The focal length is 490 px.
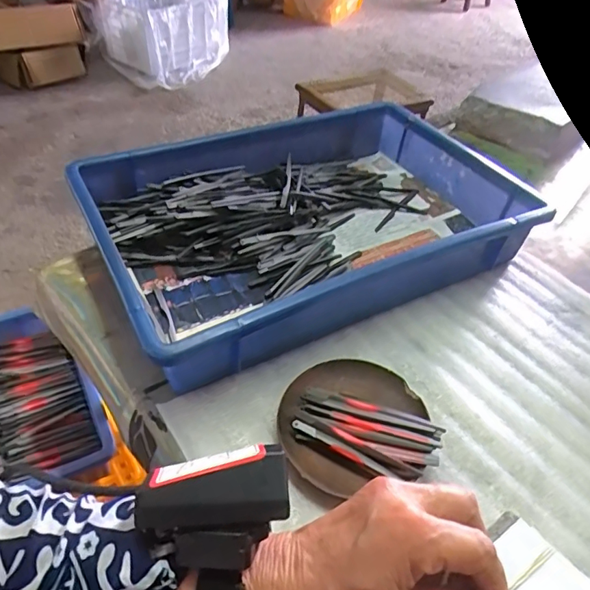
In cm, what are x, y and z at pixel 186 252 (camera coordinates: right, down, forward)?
(-11.2, -4.4, 50.1)

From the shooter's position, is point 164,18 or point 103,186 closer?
point 103,186

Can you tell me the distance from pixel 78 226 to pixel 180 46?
112.2cm

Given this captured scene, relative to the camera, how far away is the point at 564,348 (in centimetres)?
45.9

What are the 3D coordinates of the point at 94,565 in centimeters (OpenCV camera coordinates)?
(-9.3, 12.5, 22.6)

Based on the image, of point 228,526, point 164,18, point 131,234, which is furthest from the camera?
point 164,18

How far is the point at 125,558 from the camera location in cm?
22.5

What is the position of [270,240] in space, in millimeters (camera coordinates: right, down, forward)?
(-26, -58, 518)

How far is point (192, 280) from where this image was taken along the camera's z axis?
48.9 centimetres

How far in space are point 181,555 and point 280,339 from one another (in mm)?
213

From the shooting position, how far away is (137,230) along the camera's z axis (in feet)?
1.653

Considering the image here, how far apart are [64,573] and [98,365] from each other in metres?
0.235

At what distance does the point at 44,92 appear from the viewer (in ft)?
5.908

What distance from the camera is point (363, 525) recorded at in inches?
8.91

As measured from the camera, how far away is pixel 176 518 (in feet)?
0.708

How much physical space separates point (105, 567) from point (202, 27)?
91.37 inches

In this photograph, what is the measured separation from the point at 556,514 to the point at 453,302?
209mm

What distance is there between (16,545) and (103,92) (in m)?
1.981

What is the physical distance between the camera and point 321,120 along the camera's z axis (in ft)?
1.977

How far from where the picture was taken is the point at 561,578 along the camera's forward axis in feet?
0.864

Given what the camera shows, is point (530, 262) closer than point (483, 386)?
No

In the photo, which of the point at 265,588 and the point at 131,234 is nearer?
the point at 265,588

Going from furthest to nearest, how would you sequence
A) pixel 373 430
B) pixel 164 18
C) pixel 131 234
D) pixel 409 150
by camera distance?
1. pixel 164 18
2. pixel 409 150
3. pixel 131 234
4. pixel 373 430
